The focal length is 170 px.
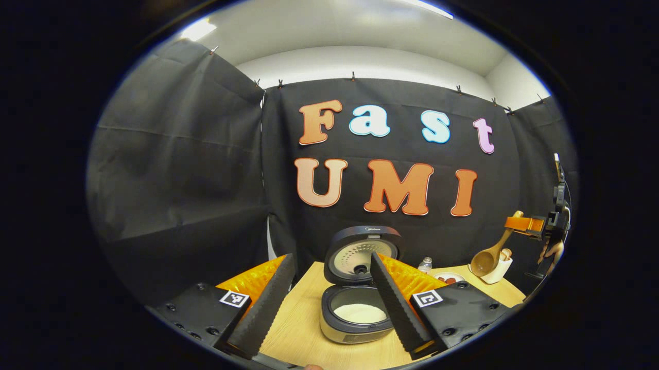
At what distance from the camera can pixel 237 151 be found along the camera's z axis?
732mm

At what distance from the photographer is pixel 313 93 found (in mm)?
856

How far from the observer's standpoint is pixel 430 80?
0.73 metres

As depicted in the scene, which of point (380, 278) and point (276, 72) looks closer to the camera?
point (380, 278)

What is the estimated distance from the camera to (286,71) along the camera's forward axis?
905 millimetres

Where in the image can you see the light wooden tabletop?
[304, 329]

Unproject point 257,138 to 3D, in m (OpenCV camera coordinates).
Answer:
(-0.449, -0.335, 0.897)

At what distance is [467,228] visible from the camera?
0.68 m

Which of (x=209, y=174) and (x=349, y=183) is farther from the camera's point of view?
(x=349, y=183)

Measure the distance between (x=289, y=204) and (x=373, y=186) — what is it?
0.50m

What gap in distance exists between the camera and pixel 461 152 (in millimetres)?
683

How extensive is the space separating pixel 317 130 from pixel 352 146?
0.721 ft

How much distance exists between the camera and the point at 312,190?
0.86 meters

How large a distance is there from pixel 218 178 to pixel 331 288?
0.67m

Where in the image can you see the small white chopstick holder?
(498,271)

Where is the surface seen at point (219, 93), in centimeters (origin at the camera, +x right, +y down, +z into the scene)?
(-55.6, -52.8, 54.4)

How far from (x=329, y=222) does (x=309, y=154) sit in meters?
0.42

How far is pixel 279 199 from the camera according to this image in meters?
0.93

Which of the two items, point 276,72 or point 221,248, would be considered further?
point 276,72
